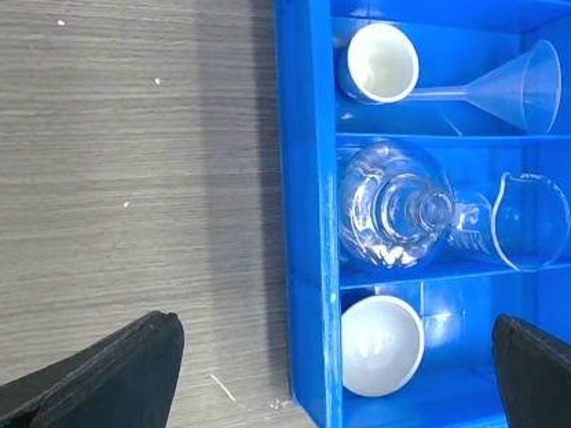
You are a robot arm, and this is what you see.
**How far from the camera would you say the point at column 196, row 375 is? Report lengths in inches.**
13.1

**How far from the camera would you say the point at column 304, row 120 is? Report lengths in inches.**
11.2

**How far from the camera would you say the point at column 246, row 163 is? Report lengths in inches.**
13.3

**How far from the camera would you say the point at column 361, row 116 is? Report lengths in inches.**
13.9

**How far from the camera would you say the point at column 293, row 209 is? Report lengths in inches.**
12.5

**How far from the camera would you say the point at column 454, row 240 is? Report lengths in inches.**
13.8

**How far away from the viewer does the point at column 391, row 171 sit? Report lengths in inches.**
11.9

